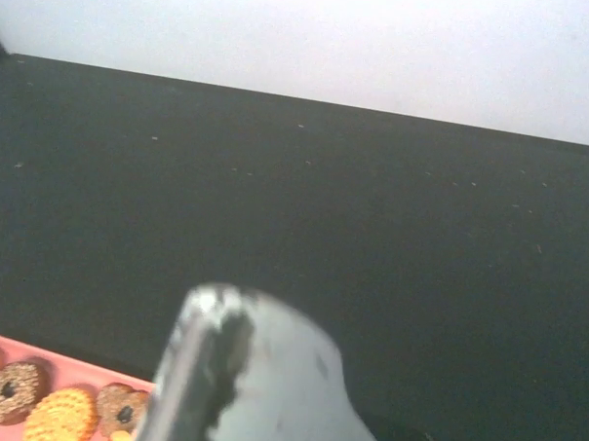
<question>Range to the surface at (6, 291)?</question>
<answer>39.7 cm</answer>
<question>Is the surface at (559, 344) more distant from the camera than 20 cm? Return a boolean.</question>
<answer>true</answer>
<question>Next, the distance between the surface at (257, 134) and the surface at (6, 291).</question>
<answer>29.1 cm</answer>
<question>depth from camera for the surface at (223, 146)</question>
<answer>49.4 cm</answer>
